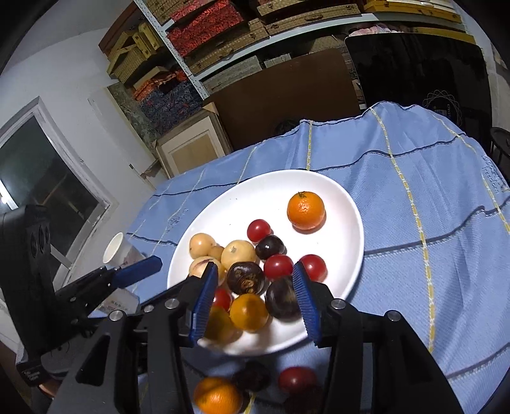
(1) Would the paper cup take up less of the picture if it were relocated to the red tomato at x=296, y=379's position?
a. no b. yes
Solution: a.
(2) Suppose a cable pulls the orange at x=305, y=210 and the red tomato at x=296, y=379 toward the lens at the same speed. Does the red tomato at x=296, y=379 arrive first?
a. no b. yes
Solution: b.
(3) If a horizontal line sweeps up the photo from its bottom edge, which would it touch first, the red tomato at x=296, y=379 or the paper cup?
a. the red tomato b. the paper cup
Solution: a.
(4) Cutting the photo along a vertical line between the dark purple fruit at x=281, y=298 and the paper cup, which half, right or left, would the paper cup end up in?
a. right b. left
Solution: b.
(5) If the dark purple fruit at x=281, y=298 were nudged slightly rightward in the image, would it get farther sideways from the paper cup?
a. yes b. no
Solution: a.
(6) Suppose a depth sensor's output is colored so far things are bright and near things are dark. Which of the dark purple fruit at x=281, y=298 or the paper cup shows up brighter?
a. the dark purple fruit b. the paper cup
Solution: b.
